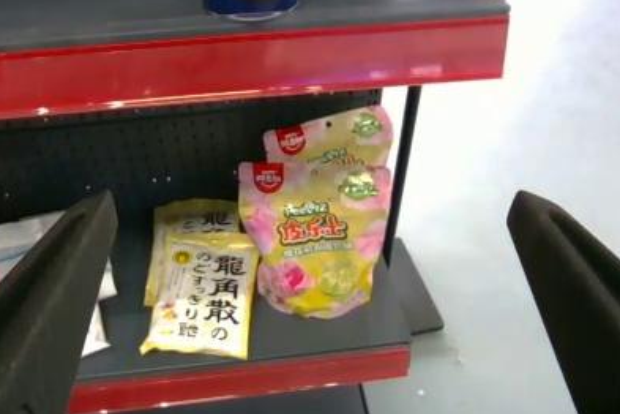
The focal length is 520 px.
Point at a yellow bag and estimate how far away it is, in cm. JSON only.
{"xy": [202, 274], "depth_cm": 69.9}
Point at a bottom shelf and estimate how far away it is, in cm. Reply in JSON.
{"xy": [240, 368], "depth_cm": 63.6}
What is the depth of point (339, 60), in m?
0.338
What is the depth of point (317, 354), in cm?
64.4
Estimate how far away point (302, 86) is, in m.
0.341
